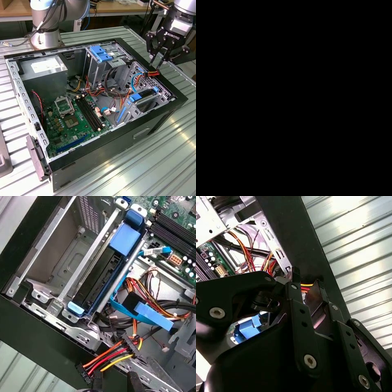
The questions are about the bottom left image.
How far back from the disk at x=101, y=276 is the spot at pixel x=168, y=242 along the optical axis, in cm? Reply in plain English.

The distance from the camera to the spot at pixel x=168, y=242 exceeds that to the disk at x=101, y=276 by 13.0 cm.

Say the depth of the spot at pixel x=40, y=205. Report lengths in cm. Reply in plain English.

The spot at pixel x=40, y=205 has a depth from the camera of 18.2 cm.

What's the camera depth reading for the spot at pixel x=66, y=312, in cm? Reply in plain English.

The spot at pixel x=66, y=312 lies at roughly 19.4 cm from the camera.

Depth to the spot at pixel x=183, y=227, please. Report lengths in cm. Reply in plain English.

Relative to the camera, the spot at pixel x=183, y=227 sits at a depth of 32.8 cm.

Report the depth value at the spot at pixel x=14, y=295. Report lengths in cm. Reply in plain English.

The z-distance from the camera to the spot at pixel x=14, y=295 is 18.5 cm.

